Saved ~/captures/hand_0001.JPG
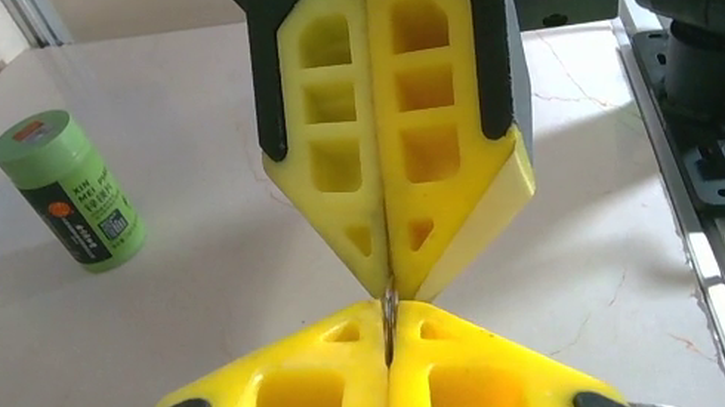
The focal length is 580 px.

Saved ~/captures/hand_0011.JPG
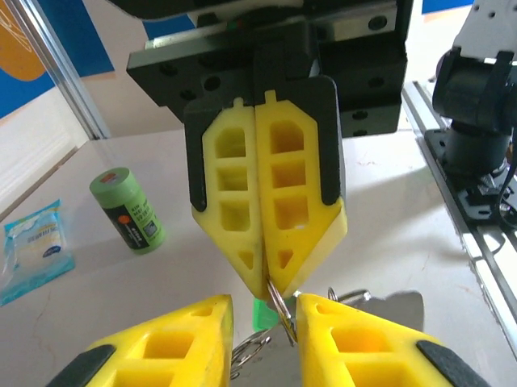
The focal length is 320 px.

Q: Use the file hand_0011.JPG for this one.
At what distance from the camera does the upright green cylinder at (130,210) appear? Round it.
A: Roughly 37 cm
